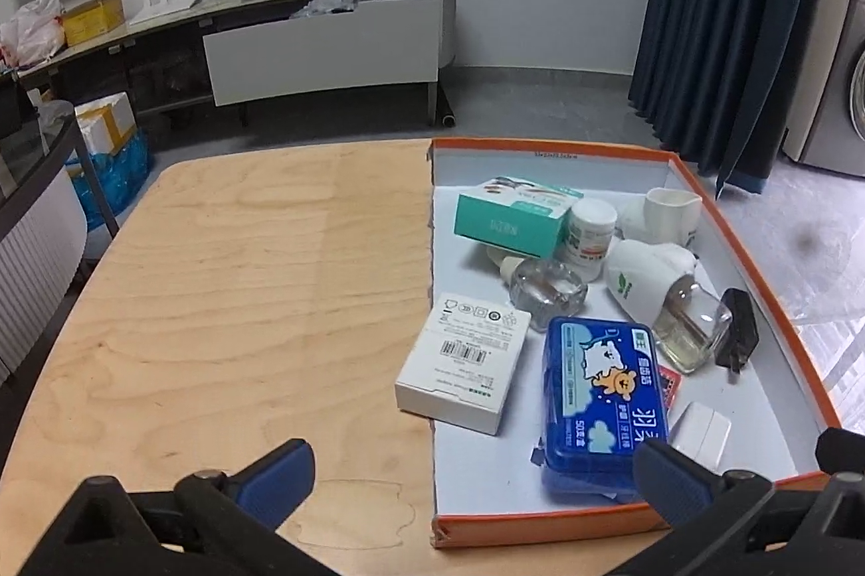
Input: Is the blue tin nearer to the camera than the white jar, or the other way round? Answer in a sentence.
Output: That's the blue tin.
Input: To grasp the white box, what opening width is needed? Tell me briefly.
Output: Just about 5.8 cm.
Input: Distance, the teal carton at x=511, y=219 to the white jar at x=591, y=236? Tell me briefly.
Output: Best guess: 5.6 cm.
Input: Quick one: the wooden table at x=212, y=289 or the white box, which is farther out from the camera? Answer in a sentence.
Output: The wooden table is the farther one.
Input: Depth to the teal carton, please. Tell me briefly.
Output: Maybe 32.0 cm.
